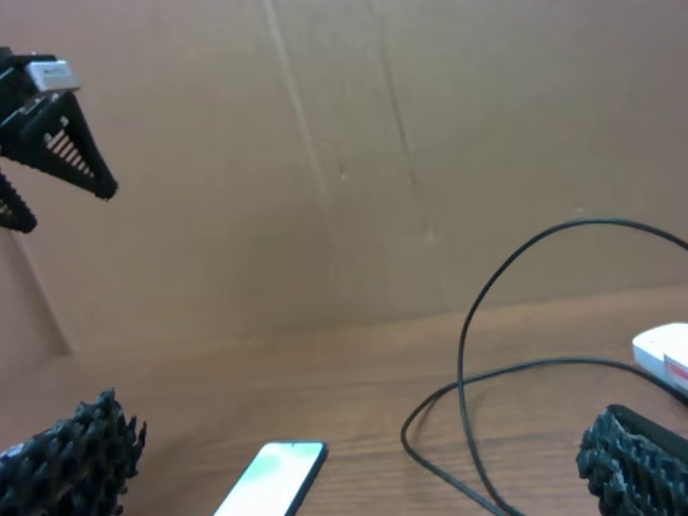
* **gap fingertips the phone:** 37.0 centimeters
